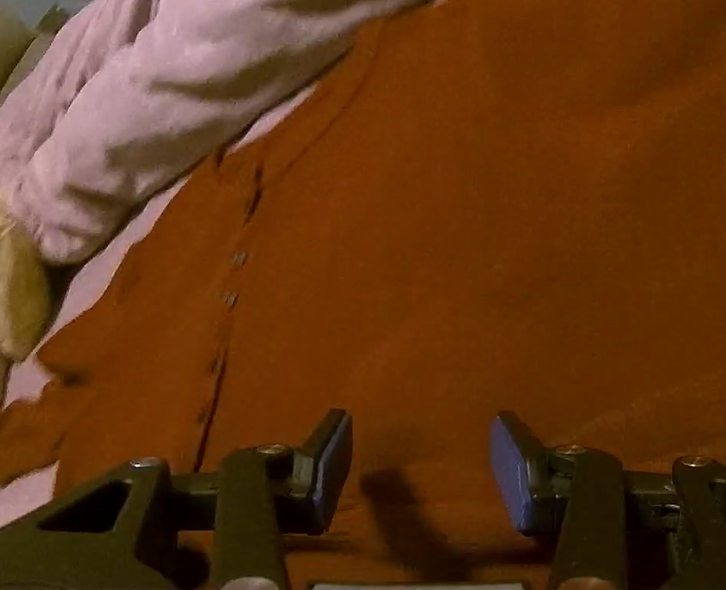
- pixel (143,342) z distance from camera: 40.5 centimetres
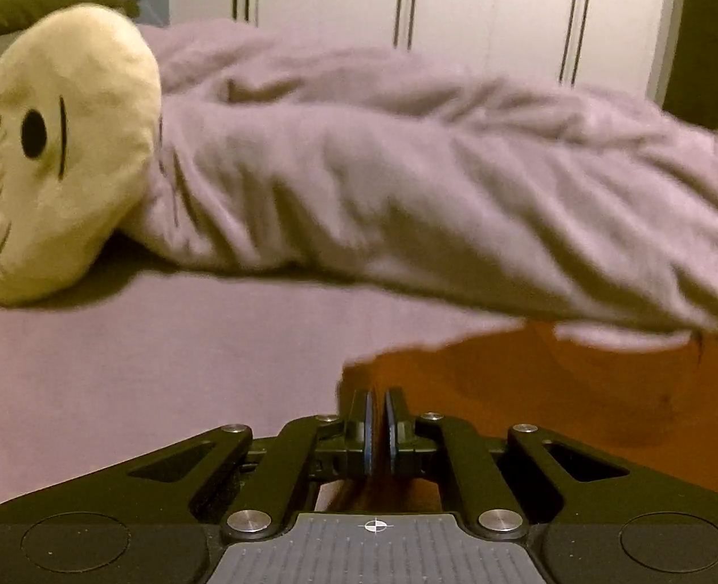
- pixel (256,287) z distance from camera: 37.1 centimetres
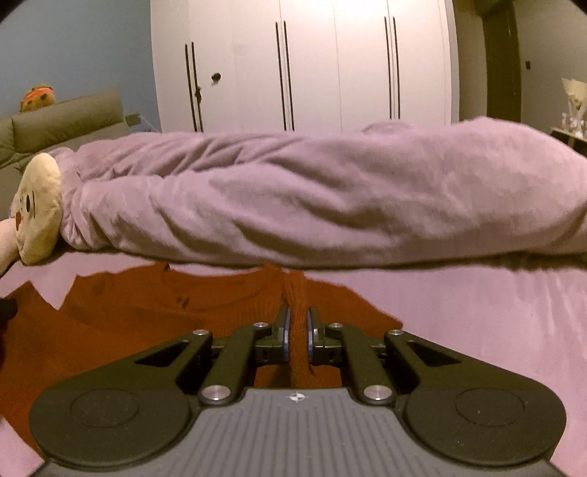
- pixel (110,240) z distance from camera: 47.2 centimetres
